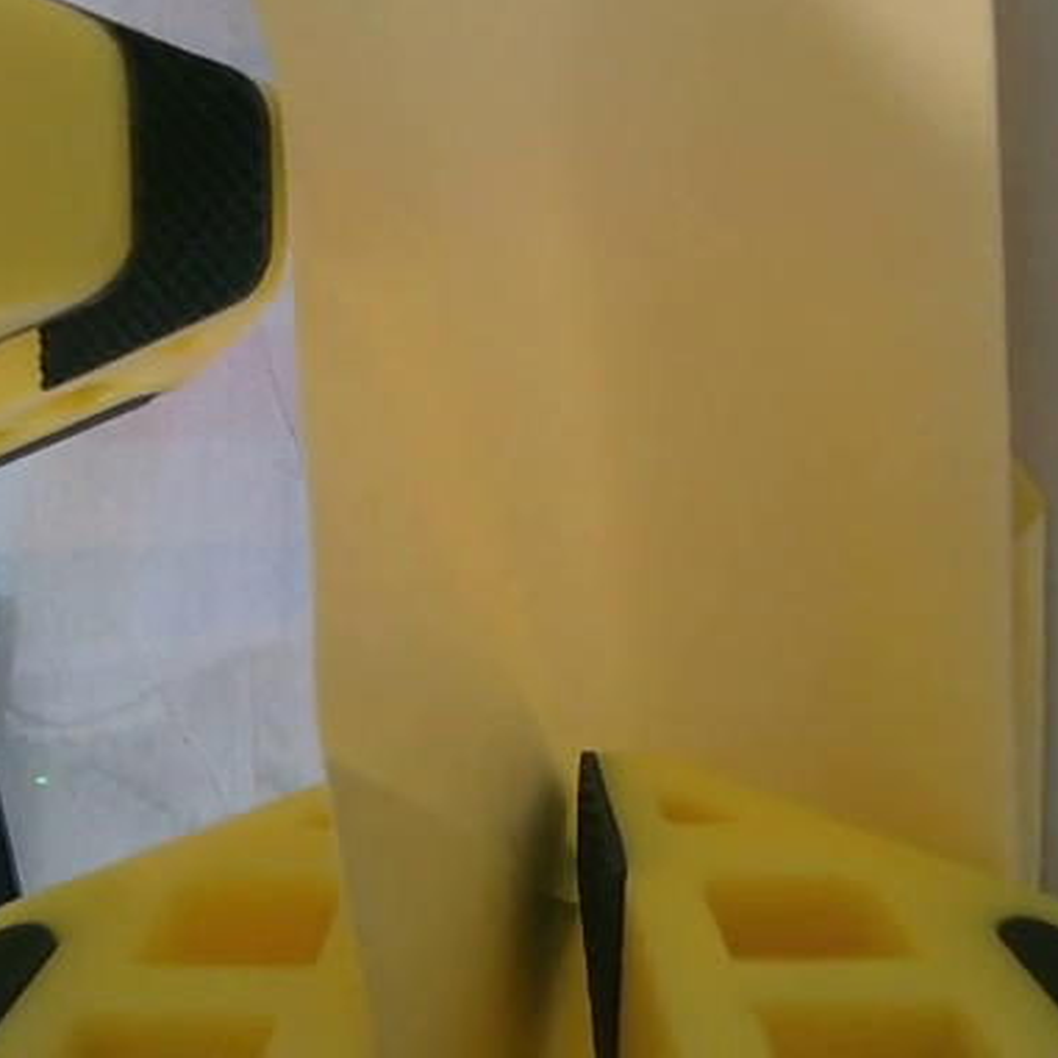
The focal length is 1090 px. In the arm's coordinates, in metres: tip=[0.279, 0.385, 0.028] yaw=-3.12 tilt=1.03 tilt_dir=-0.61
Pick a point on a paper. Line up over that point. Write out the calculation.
Paper: at (656, 337)
Spot straight below the gripper: (520, 807)
Offset right in the picture: about 0.004 m
Offset up in the picture: about 0.041 m
Picture right, in the arm's axes = (cos(yaw), sin(yaw)) = (cos(-3.12), sin(-3.12)) = (-1.000, -0.022)
Picture up, in the arm's axes = (-sin(yaw), cos(yaw)) = (0.022, -1.000)
Move = offset right * picture right + offset up * picture up = 0.004 * (-1.000, -0.022) + 0.041 * (0.022, -1.000) = (-0.003, -0.041) m
New position = tip + move = (0.279, 0.385) + (-0.003, -0.041) = (0.276, 0.344) m
Distance to move = sqrt((-0.003)^2 + (-0.041)^2) = 0.041 m
Lined up to begin with (within 0.02 m)? 0.041 >= 0.02, so no
